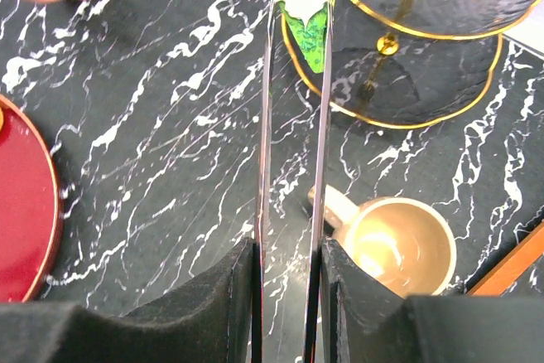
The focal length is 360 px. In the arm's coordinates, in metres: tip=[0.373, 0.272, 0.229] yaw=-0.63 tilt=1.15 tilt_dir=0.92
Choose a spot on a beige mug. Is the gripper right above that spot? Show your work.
Beige mug: at (394, 235)
Going straight down, the gripper lands at: (287, 278)
Offset right in the picture: about 0.102 m
Offset up in the picture: about 0.037 m
Picture right, in the arm's axes = (cos(yaw), sin(yaw)) = (cos(-0.63), sin(-0.63)) = (0.808, -0.589)
Picture up, in the arm's axes = (-sin(yaw), cos(yaw)) = (0.589, 0.808)
Move = offset right * picture right + offset up * picture up = 0.102 * (0.808, -0.589) + 0.037 * (0.589, 0.808) = (0.104, -0.030) m
Goal = tip + move = (0.373, 0.272) + (0.104, -0.030) = (0.477, 0.242) m
Length of the move = sqrt(0.104^2 + (-0.030)^2) = 0.108 m
Lined up (within 0.02 m)? 0.108 >= 0.02, so no
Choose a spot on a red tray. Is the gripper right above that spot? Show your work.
Red tray: at (7, 186)
Going straight down, the gripper lands at: (287, 278)
Offset right in the picture: about -0.275 m
Offset up in the picture: about 0.089 m
Picture right, in the arm's axes = (cos(yaw), sin(yaw)) = (cos(-0.63), sin(-0.63)) = (0.808, -0.589)
Picture up, in the arm's axes = (-sin(yaw), cos(yaw)) = (0.589, 0.808)
Move = offset right * picture right + offset up * picture up = -0.275 * (0.808, -0.589) + 0.089 * (0.589, 0.808) = (-0.170, 0.234) m
Goal = tip + move = (0.373, 0.272) + (-0.170, 0.234) = (0.203, 0.506) m
Length of the move = sqrt((-0.170)^2 + 0.234^2) = 0.289 m
Lined up (within 0.02 m)? 0.289 >= 0.02, so no
